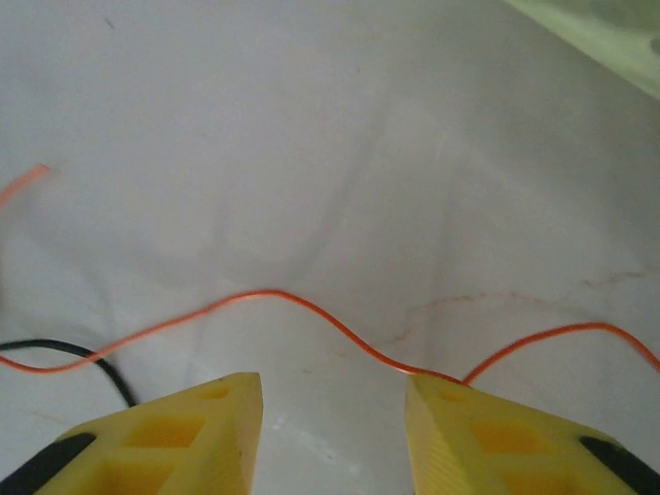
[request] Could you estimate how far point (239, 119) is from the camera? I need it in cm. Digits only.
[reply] 12
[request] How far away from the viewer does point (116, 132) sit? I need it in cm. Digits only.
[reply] 13
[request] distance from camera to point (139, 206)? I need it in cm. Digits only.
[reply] 13
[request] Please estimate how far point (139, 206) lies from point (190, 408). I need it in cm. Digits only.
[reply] 8
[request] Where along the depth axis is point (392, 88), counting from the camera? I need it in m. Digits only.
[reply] 0.11
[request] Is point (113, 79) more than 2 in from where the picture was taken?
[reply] Yes.
